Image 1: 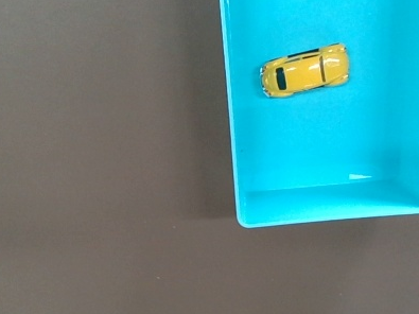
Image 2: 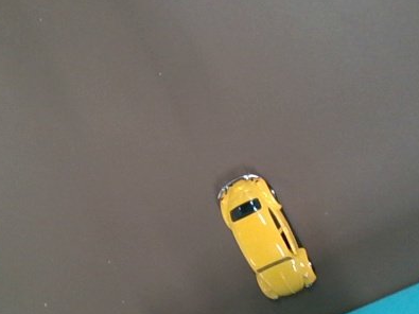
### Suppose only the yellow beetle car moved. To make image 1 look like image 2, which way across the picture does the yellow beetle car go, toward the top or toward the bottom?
toward the bottom

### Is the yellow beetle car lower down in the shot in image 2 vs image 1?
yes

